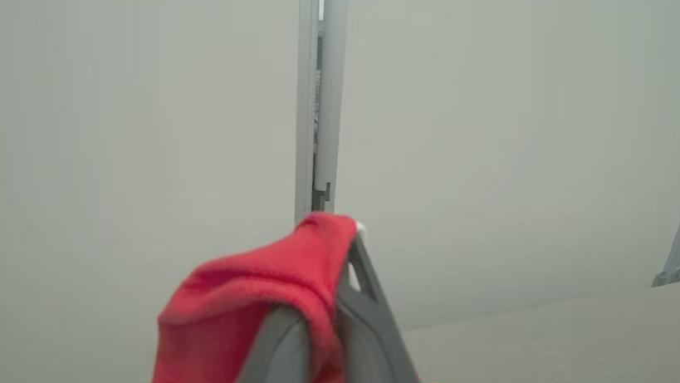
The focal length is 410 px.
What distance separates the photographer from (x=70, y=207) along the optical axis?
572 mm

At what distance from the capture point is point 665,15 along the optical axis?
0.853 metres

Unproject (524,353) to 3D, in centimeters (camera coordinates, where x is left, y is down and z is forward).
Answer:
(-21.6, 19.1, 50.0)

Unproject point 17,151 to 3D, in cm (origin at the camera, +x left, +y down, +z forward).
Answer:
(43.0, -5.2, 52.4)

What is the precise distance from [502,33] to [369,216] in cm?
40.5

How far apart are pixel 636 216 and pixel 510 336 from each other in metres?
0.755

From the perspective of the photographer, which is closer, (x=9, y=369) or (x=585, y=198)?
(x=9, y=369)

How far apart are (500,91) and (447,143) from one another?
0.136 metres

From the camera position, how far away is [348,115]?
2.270 feet

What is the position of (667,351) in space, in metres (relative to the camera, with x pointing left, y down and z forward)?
(-0.393, 0.193, 0.509)

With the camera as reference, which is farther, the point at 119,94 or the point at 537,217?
the point at 537,217

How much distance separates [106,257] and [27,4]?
36.3cm

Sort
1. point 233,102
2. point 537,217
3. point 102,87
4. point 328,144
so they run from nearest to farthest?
point 102,87 → point 233,102 → point 328,144 → point 537,217

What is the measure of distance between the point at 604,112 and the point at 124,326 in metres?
1.018

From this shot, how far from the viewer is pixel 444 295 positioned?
2.967 feet

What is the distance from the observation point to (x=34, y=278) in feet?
1.922

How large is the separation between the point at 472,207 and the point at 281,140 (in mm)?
420

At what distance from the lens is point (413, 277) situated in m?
0.861

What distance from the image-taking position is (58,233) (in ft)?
1.898

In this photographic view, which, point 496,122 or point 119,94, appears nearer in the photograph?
point 119,94

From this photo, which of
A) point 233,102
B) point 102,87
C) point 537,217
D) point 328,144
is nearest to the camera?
point 102,87

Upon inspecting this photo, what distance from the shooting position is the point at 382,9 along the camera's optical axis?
64.2 centimetres

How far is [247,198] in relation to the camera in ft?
2.211
